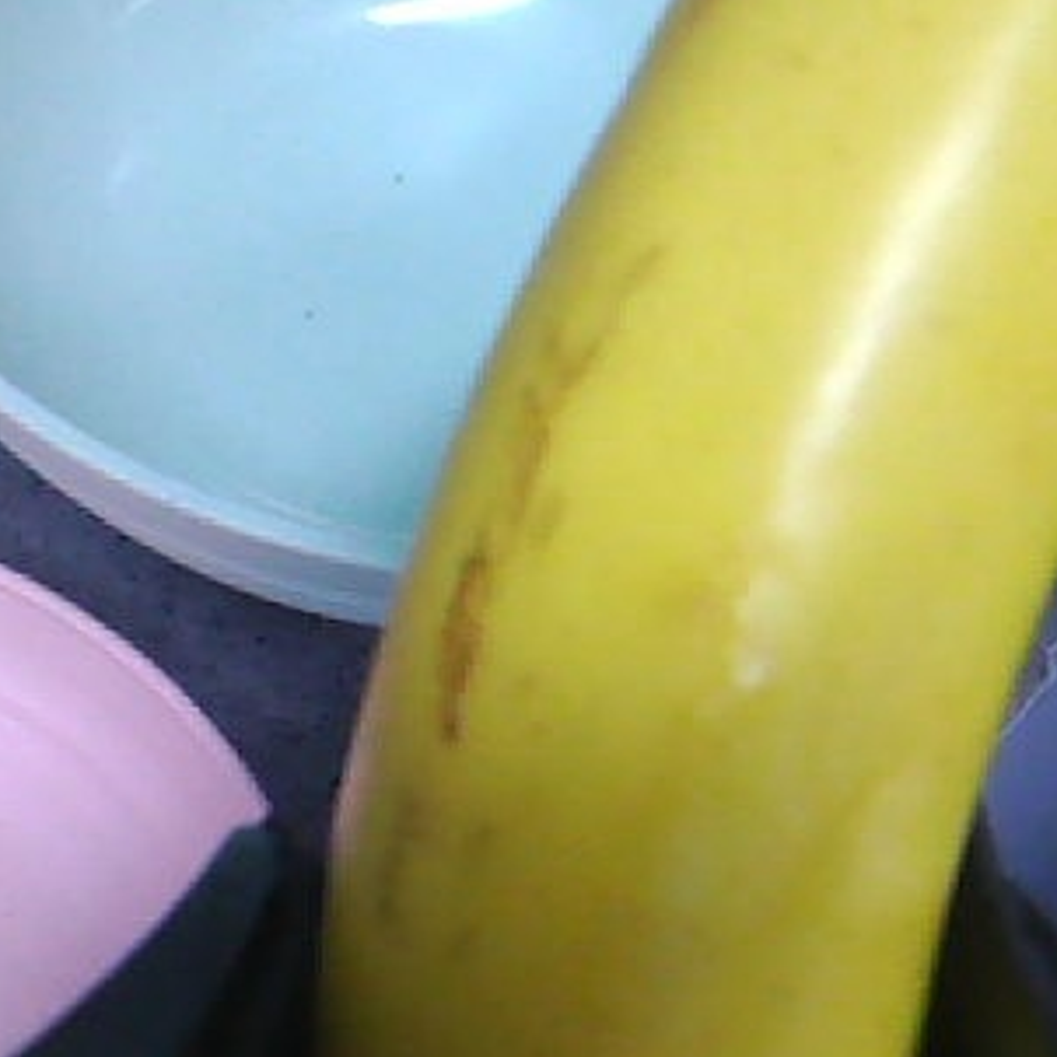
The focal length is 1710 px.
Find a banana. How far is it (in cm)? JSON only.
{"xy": [859, 278], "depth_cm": 9.6}
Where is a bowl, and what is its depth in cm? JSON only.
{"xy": [190, 131], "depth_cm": 31.0}
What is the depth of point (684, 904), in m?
0.094
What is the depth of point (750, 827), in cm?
9.4
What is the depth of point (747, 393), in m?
0.095
